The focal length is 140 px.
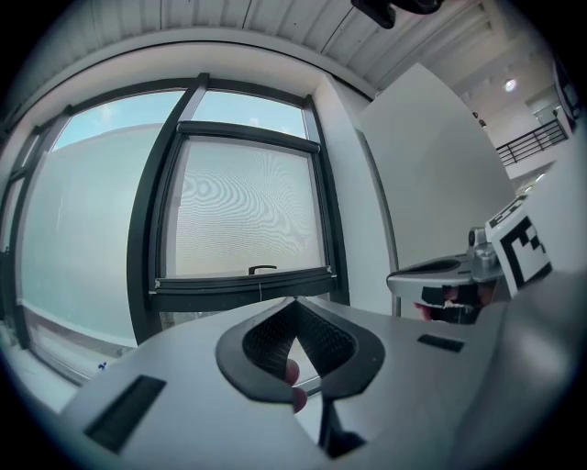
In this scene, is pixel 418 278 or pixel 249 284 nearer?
pixel 418 278

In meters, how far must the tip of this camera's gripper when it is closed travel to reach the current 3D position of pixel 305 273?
0.554

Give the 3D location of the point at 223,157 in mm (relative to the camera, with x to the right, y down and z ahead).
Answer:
(-390, -418, 657)

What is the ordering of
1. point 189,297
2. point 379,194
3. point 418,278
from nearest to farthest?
1. point 418,278
2. point 189,297
3. point 379,194

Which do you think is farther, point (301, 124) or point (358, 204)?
point (301, 124)

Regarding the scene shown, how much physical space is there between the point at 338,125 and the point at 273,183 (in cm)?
54.2

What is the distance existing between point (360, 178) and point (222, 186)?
67.7 cm

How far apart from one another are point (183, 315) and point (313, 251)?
27.93 inches

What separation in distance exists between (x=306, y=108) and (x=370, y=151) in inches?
33.44

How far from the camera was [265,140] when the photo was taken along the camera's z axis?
0.683m

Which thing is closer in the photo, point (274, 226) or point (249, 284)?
point (249, 284)

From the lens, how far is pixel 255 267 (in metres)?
0.592

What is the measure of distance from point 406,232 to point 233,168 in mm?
841

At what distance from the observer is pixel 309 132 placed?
944mm

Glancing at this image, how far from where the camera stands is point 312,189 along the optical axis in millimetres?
839

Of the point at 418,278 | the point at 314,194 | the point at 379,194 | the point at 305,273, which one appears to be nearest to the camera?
the point at 418,278

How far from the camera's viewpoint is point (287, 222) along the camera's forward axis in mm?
736

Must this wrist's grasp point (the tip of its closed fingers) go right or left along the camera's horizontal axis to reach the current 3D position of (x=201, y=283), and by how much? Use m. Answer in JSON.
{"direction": "left", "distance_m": 0.373}

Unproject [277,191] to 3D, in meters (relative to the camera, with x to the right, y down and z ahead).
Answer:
(-0.094, -0.234, 0.750)

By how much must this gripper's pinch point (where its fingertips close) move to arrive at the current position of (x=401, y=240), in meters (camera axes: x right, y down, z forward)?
(0.372, -0.026, 0.311)

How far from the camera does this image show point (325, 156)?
0.806 metres

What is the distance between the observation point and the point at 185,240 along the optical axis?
0.519 meters

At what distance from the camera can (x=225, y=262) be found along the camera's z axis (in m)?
0.573

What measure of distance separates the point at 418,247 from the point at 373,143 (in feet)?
1.532

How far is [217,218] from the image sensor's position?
1.959 ft

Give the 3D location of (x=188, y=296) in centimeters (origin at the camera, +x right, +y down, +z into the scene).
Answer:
(-40.3, 24.3, 42.4)

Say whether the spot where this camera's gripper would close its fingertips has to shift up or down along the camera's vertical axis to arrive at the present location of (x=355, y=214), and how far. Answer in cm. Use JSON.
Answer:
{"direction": "up", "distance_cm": 14.6}
